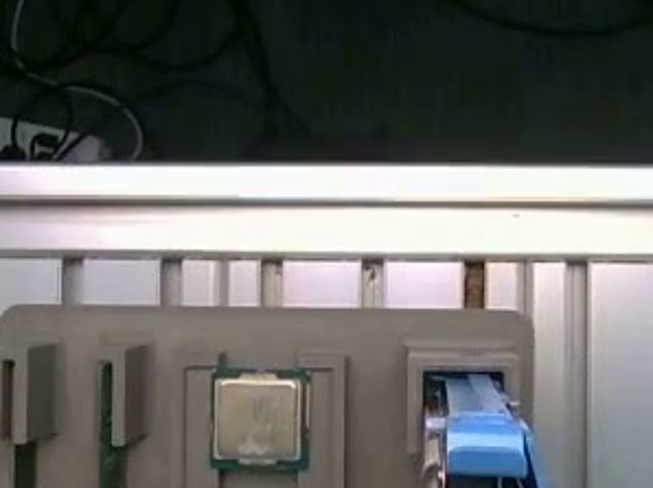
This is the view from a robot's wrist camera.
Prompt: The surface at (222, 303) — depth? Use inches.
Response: Approx. 13.6 inches

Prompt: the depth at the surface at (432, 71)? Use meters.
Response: Approx. 1.145 meters

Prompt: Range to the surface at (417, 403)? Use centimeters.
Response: Approx. 29.0 centimeters

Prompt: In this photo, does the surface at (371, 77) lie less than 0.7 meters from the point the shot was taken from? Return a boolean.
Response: False

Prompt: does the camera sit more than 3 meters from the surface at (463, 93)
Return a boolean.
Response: False

